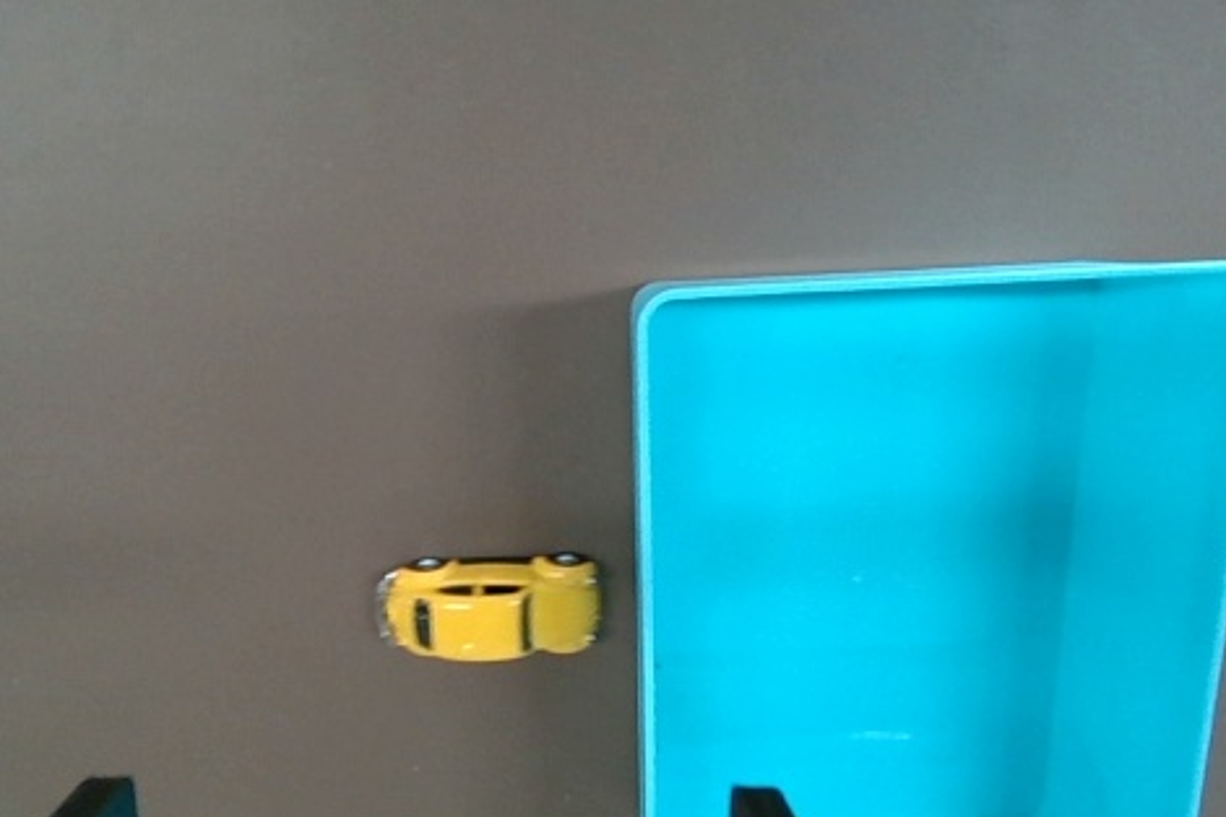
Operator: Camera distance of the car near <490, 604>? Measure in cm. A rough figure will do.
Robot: About 48 centimeters.
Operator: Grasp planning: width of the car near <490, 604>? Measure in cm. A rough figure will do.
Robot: About 5 centimeters.
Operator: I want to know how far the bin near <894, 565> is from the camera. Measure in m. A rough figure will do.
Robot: About 0.51 meters.
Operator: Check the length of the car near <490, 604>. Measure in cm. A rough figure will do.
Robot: About 11 centimeters.
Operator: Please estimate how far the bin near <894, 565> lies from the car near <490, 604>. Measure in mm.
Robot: About 207 millimeters.
